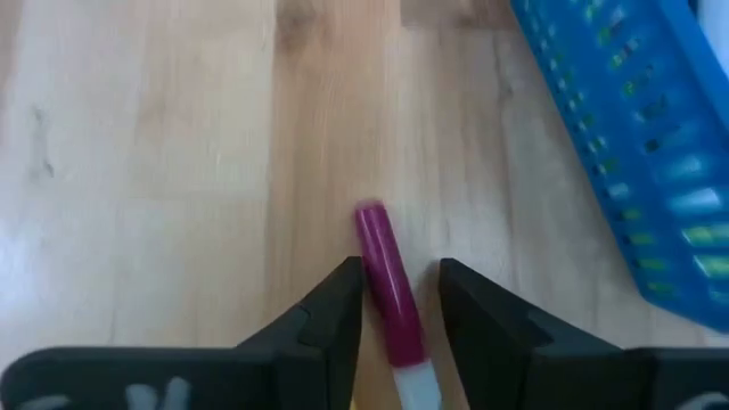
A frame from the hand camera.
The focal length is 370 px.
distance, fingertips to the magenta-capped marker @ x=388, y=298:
1 centimetre
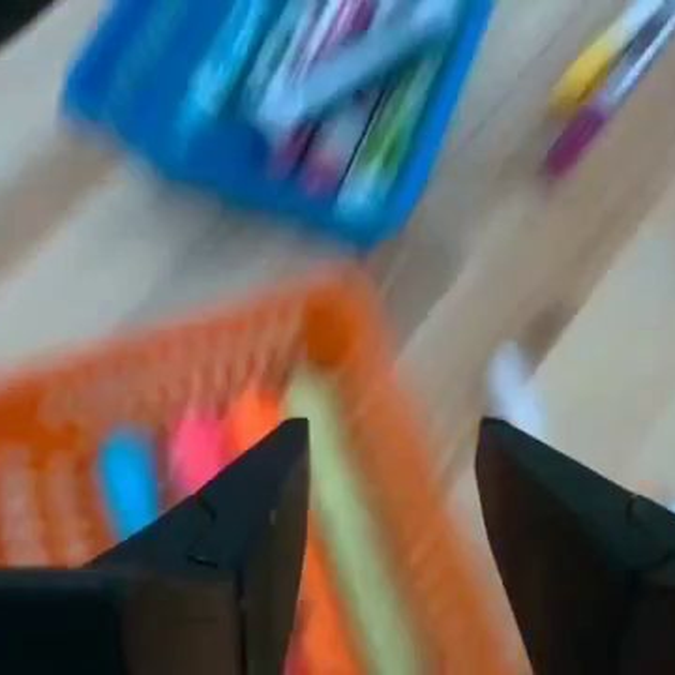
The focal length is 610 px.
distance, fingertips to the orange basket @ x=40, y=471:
12 centimetres
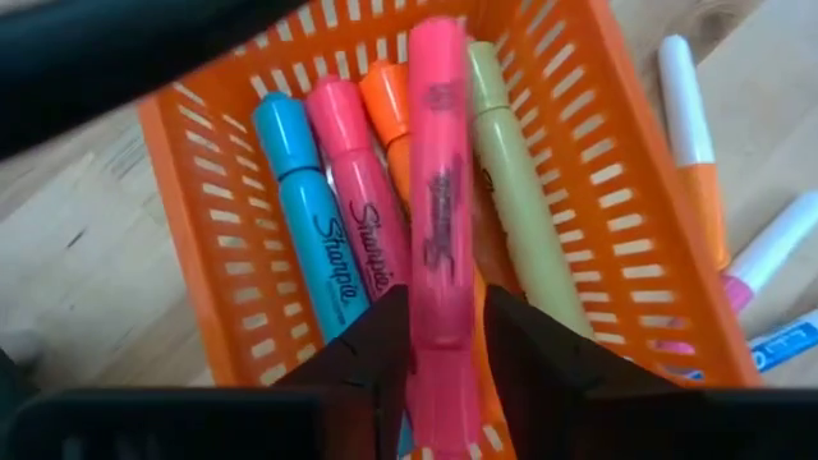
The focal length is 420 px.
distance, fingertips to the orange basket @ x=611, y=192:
6 centimetres
